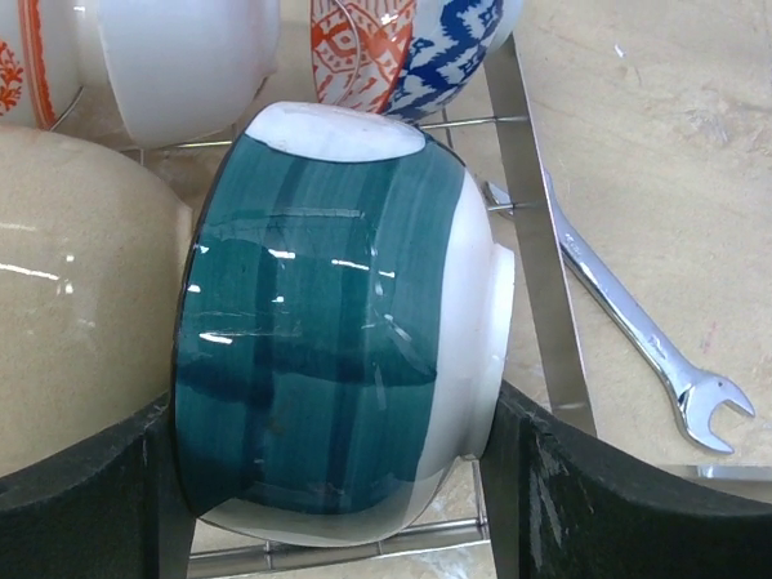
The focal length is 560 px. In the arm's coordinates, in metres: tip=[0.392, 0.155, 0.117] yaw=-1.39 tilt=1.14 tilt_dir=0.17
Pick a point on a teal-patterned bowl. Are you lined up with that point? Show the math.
Teal-patterned bowl: pixel (347, 316)
Where the gripper would land if it went straight down: (342, 375)
Error right in the picture ≈ 0.000 m
Error up in the picture ≈ 0.003 m
Picture right, in the arm's axes = (cos(yaw), sin(yaw)) = (cos(-1.39), sin(-1.39)) = (0.180, -0.984)
Picture up, in the arm's axes = (-sin(yaw), cos(yaw)) = (0.984, 0.180)
Move = error right · picture right + error up · picture up = 0.000 · (0.180, -0.984) + 0.003 · (0.984, 0.180) = (0.003, 0.001) m
New position = tip + move = (0.392, 0.155) + (0.003, 0.001) = (0.395, 0.156) m
Length of the move = √(0.003² + 0.001²) = 0.003 m
Lined up (within 0.02 m)? 0.003 < 0.02, so yes
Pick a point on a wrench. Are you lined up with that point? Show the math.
Wrench: pixel (700, 390)
Where the gripper would land if it went straight down: (342, 375)
Error right in the picture ≈ 0.170 m
Error up in the picture ≈ 0.009 m (measured parallel to the ground, though from here the point appears below the landing spot)
Picture right, in the arm's axes = (cos(yaw), sin(yaw)) = (cos(-1.39), sin(-1.39)) = (0.180, -0.984)
Picture up, in the arm's axes = (-sin(yaw), cos(yaw)) = (0.984, 0.180)
Move = error right · picture right + error up · picture up = 0.170 · (0.180, -0.984) + 0.009 · (0.984, 0.180) = (0.039, -0.166) m
New position = tip + move = (0.392, 0.155) + (0.039, -0.166) = (0.431, -0.011) m
Length of the move = √(0.039² + (-0.166)²) = 0.171 m
Lined up (within 0.02 m)? 0.171 ≥ 0.02, so no
